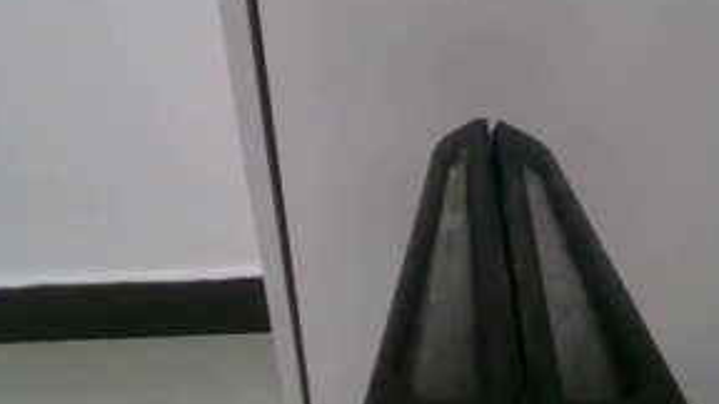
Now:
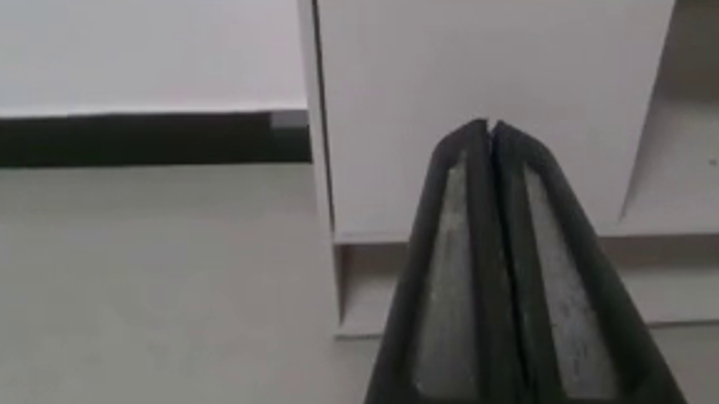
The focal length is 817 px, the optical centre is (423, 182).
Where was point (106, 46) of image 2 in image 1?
[31, 210]
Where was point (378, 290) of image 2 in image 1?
out of view
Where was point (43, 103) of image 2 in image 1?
out of view
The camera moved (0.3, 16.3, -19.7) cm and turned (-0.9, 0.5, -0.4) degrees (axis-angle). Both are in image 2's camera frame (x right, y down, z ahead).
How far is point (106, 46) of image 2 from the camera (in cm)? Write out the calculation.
Same point in image 1: (31, 210)
Lens distortion: small
Without the rotation = (31, 210) rotated by (0.9, -0.5, 0.4) degrees = (22, 194)
Disparity in y = 194 − 46 = 148 px
Pixels from centre = 194 − 182 = 12 px
Depth = (focal length × move down − pixels from centre × move ahead) ÷ disparity = (817 × 16.3 − 12 × (-19.7)) ÷ 148 = (13317.1 − (-236.4)) ÷ 148 = 13553.5 ÷ 148 = 91.6 cm
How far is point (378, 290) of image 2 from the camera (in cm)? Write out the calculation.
Same point in image 1: out of view, so can't triangulate
Depth ≈ 86.8 cm
